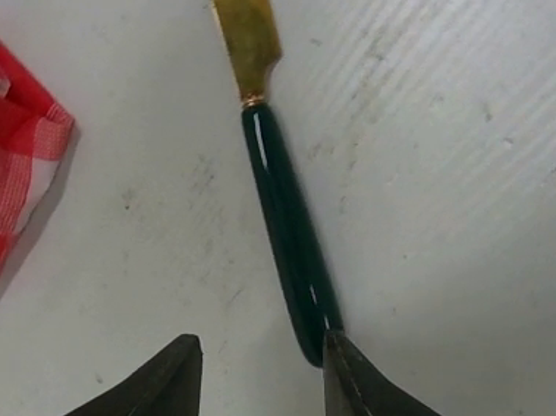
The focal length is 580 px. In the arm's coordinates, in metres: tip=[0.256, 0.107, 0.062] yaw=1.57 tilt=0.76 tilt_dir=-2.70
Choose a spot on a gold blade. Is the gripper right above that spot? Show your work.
Gold blade: pixel (236, 3)
Where the gripper would land: (301, 316)
Error right in the picture ≈ -0.021 m
Error up in the picture ≈ 0.092 m
Picture right, in the arm's axes = (cos(yaw), sin(yaw)) = (cos(1.57), sin(1.57)) = (0.001, 1.000)
Picture up, in the arm's axes = (-sin(yaw), cos(yaw)) = (-1.000, 0.001)
Move = error right × picture right + error up × picture up = -0.021 × (0.001, 1.000) + 0.092 × (-1.000, 0.001) = (-0.092, -0.021) m
Target = tip + move = (0.256, 0.107) + (-0.092, -0.021) = (0.164, 0.086) m
Distance to move = √((-0.092)² + (-0.021)²) = 0.094 m
Lined up (within 0.02 m)? 0.094 ≥ 0.02, so no
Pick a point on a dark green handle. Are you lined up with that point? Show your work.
Dark green handle: pixel (286, 223)
Where the gripper would land: (301, 316)
Error right in the picture ≈ -0.004 m
Error up in the picture ≈ 0.028 m
Picture right, in the arm's axes = (cos(yaw), sin(yaw)) = (cos(1.57), sin(1.57)) = (0.001, 1.000)
Picture up, in the arm's axes = (-sin(yaw), cos(yaw)) = (-1.000, 0.001)
Move = error right × picture right + error up × picture up = -0.004 × (0.001, 1.000) + 0.028 × (-1.000, 0.001) = (-0.028, -0.004) m
Target = tip + move = (0.256, 0.107) + (-0.028, -0.004) = (0.228, 0.103) m
Distance to move = √((-0.028)² + (-0.004)²) = 0.028 m
Lined up (within 0.02 m)? 0.028 ≥ 0.02, so no
